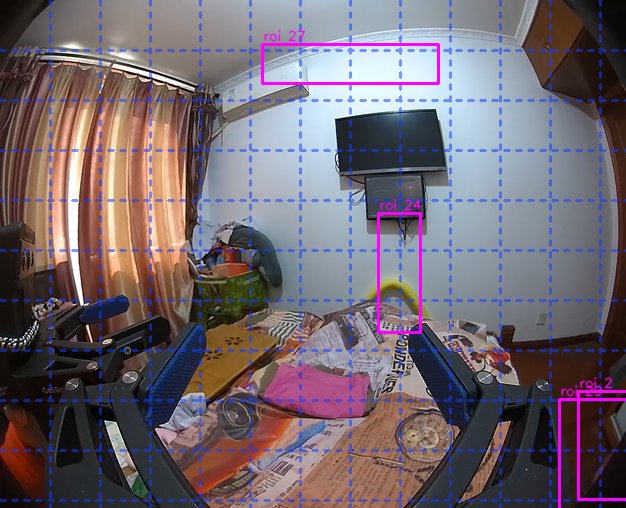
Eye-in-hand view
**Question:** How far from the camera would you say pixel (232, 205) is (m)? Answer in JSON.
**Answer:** {"estimate_m": 2.08}

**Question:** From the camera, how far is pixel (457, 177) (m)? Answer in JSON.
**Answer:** {"estimate_m": 1.29}

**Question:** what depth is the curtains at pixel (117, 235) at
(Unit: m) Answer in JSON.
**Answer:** {"estimate_m": 1.26}

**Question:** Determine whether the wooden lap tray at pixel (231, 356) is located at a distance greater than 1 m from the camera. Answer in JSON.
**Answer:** {"estimate": false}

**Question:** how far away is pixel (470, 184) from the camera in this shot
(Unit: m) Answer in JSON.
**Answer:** {"estimate_m": 1.26}

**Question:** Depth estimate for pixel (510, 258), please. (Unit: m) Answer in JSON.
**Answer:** {"estimate_m": 1.20}

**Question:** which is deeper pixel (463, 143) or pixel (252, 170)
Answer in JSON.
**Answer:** {"estimate": "pixel (252, 170)"}

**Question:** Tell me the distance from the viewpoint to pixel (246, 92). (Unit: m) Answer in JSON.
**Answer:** {"estimate_m": 1.70}

